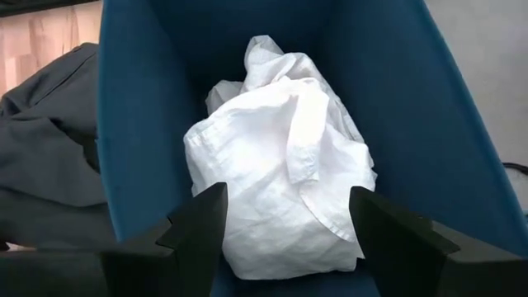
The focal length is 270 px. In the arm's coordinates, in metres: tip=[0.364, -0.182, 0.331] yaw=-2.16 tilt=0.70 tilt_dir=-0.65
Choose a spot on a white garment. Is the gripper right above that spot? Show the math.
White garment: at (275, 144)
Where the gripper would land: (266, 225)
Offset right in the image ≈ 0.009 m
Offset up in the image ≈ 0.082 m
Image right, in the arm's axes = (cos(yaw), sin(yaw)) = (cos(-2.16), sin(-2.16)) = (-0.556, -0.831)
Image up, in the arm's axes = (-sin(yaw), cos(yaw)) = (0.831, -0.556)
Move = offset right × image right + offset up × image up = 0.009 × (-0.556, -0.831) + 0.082 × (0.831, -0.556) = (0.063, -0.053) m
New position = tip + move = (0.364, -0.182) + (0.063, -0.053) = (0.427, -0.235) m
Distance to move = √(0.063² + (-0.053)²) = 0.082 m
Lined up (within 0.02 m)? 0.082 ≥ 0.02, so no
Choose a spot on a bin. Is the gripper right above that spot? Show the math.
Bin: at (175, 41)
Where the gripper would land: (266, 225)
Offset right in the image ≈ -0.121 m
Offset up in the image ≈ 0.232 m
Image right, in the arm's axes = (cos(yaw), sin(yaw)) = (cos(-2.16), sin(-2.16)) = (-0.556, -0.831)
Image up, in the arm's axes = (-sin(yaw), cos(yaw)) = (0.831, -0.556)
Move = offset right × image right + offset up × image up = -0.121 × (-0.556, -0.831) + 0.232 × (0.831, -0.556) = (0.260, -0.028) m
New position = tip + move = (0.364, -0.182) + (0.260, -0.028) = (0.624, -0.210) m
Distance to move = √(0.260² + (-0.028)²) = 0.262 m
Lined up (within 0.02 m)? 0.262 ≥ 0.02, so no
